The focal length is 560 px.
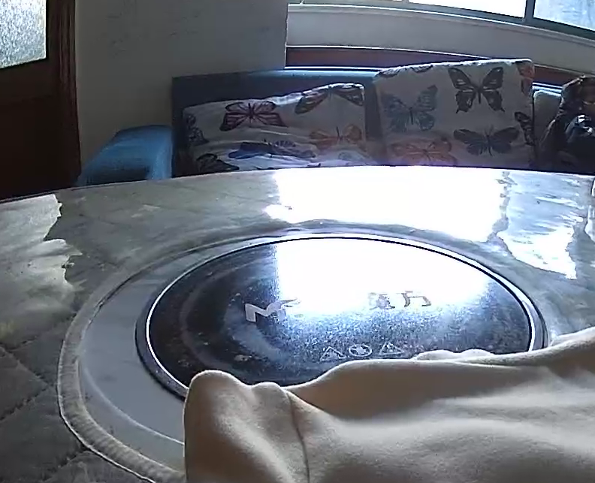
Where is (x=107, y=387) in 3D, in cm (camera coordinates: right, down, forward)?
(-9.5, 6.6, 25.7)

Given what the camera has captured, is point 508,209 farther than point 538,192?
No

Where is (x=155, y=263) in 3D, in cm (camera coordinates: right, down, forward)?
(-10.4, 1.2, 39.9)

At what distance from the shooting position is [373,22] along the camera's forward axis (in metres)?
2.56

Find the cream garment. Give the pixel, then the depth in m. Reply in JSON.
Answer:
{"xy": [521, 441], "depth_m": 0.166}

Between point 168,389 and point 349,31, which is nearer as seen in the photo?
point 168,389

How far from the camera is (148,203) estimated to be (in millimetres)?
545

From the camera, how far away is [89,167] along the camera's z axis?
52.05 inches

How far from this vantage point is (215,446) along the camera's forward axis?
0.547 feet

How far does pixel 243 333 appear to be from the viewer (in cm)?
30.3

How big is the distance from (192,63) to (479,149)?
3.541ft

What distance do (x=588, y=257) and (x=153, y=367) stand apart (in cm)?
33.5

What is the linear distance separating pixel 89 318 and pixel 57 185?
2004 millimetres

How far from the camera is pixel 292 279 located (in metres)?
0.37

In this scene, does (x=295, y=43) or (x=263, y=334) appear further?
(x=295, y=43)

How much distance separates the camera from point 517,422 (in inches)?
7.07

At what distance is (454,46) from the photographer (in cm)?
265.4

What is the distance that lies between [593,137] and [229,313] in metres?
1.76
